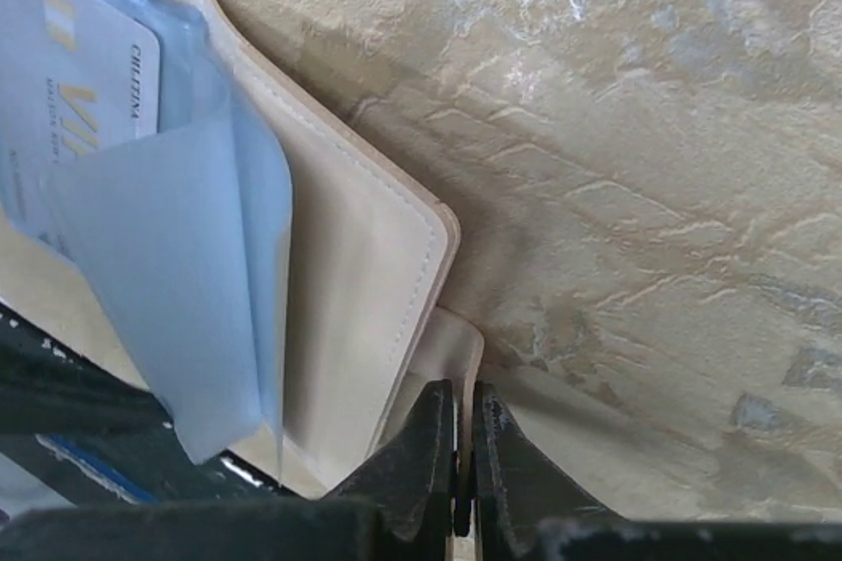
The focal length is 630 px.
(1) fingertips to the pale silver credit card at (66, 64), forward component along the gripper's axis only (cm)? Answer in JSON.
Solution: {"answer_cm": 5.6}
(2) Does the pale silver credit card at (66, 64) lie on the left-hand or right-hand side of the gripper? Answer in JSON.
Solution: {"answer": "left"}
